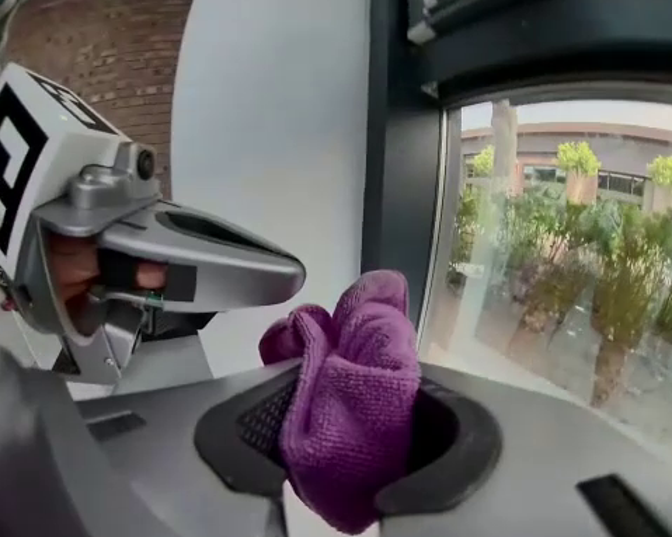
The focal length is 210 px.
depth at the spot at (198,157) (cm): 20.3
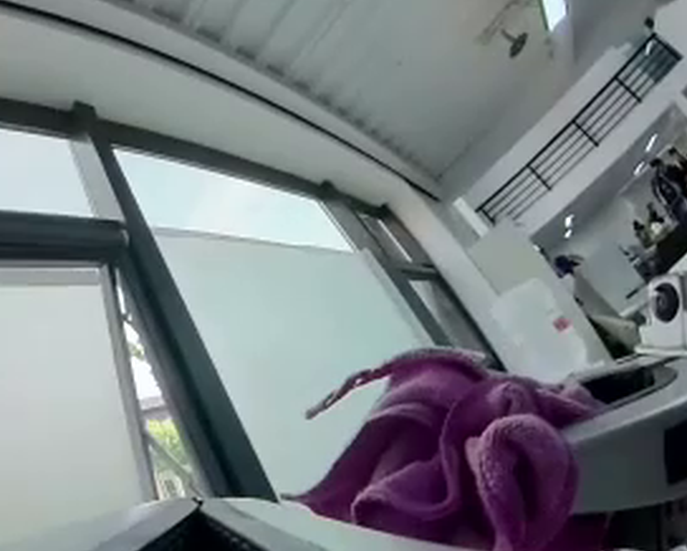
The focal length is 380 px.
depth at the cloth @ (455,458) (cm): 12.2
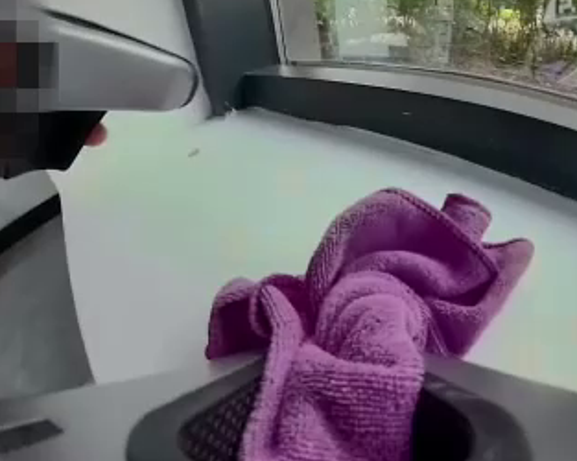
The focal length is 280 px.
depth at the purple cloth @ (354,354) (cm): 8.1
